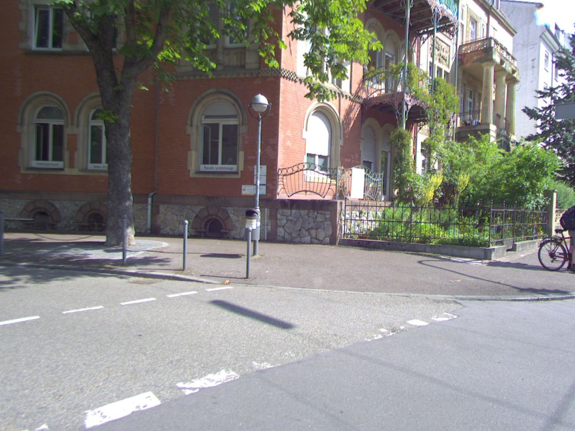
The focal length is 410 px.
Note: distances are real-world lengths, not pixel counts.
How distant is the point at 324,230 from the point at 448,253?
11.8 ft

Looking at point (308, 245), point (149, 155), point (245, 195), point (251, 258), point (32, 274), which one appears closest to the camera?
point (32, 274)

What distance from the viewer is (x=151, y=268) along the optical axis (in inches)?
326

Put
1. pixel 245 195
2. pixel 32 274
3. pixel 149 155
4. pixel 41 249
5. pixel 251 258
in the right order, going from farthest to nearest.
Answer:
pixel 149 155, pixel 245 195, pixel 41 249, pixel 251 258, pixel 32 274

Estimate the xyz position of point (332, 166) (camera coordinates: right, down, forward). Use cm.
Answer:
(136, -142, 1219)

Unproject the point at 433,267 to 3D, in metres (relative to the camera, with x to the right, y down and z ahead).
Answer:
(3.32, 1.13, 9.05)

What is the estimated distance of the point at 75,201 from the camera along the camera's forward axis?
14741 mm

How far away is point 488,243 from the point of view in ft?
34.8

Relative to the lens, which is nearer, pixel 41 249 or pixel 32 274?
pixel 32 274

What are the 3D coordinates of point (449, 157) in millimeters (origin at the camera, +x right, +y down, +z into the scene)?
(6506, -2254, 15936)

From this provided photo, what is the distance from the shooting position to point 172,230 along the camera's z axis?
1385 centimetres

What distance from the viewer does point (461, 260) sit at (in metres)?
10.0

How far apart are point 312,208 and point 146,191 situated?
19.7 feet

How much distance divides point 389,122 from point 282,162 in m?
6.80

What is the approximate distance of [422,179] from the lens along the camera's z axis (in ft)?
46.8

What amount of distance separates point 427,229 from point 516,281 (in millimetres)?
3909

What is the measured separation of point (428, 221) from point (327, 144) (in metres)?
4.44

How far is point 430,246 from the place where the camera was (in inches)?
437

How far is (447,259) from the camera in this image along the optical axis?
33.4 feet

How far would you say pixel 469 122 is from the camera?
23196 mm

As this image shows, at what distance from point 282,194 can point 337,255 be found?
11.7 feet

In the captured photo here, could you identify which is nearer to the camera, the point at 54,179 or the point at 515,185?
the point at 515,185

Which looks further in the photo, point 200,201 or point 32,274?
point 200,201
